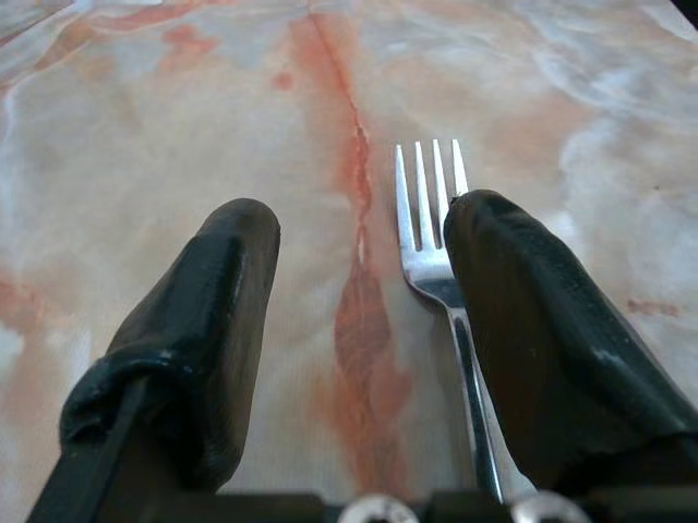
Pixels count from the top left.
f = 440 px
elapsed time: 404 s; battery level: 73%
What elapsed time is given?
404 s
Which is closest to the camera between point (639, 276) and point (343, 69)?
Point (639, 276)
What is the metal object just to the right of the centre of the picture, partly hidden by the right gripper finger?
It is a fork.
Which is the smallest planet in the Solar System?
Mercury
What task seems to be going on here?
The gripper seems to be positioned to pick up a piece of cutlery.
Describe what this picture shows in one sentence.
Two black gripper fingers reach over a surface with a cream and reddish marble pattern, with a silver fork lying by the right finger.
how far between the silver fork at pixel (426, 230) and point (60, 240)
0.128 m
